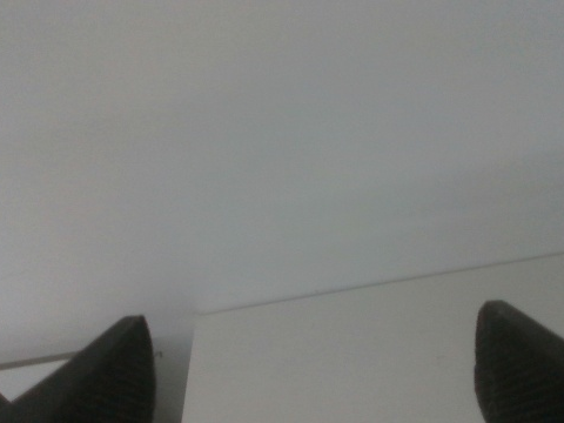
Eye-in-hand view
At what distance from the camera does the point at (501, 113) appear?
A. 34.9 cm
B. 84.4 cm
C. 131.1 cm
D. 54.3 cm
D. 54.3 cm

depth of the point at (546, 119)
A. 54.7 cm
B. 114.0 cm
A. 54.7 cm

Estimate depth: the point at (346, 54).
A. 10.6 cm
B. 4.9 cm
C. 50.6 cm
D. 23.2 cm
C. 50.6 cm

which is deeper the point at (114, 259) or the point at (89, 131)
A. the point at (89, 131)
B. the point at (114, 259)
B. the point at (114, 259)

